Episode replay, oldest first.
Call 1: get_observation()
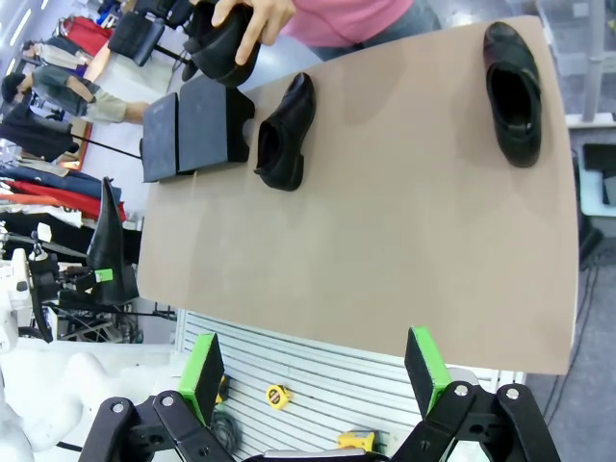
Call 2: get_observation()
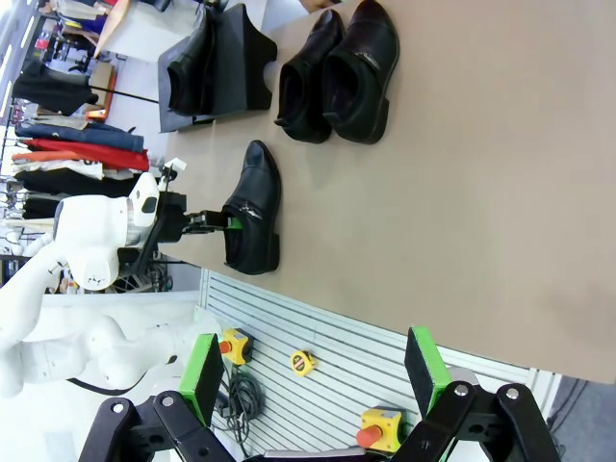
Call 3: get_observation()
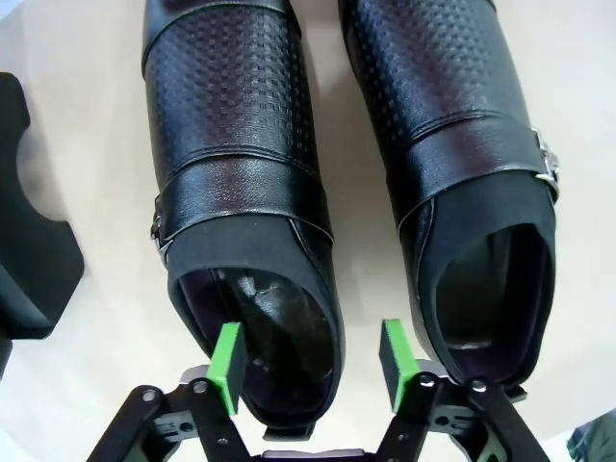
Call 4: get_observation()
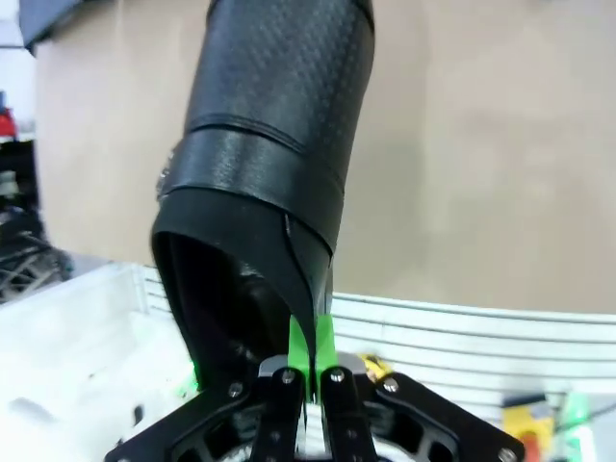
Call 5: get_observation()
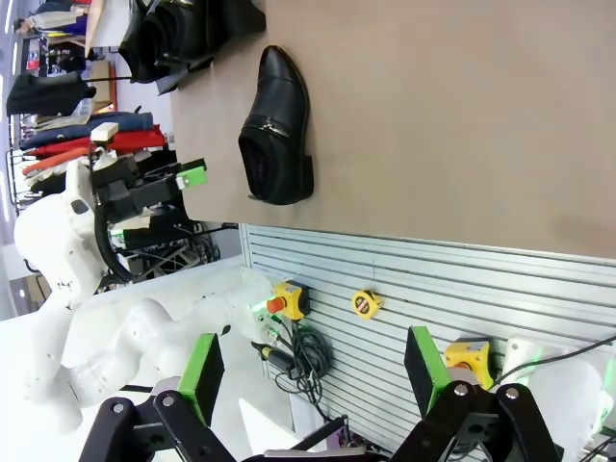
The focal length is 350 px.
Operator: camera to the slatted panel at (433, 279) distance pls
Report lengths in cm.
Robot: Around 60.1 centimetres
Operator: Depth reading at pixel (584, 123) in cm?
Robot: Around 25.8 centimetres
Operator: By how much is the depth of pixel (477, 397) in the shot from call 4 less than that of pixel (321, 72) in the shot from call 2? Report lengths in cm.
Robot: 10.6 centimetres
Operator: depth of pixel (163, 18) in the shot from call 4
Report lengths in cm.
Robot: Around 32.8 centimetres
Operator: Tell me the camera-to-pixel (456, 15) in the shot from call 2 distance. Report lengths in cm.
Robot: Around 43.6 centimetres
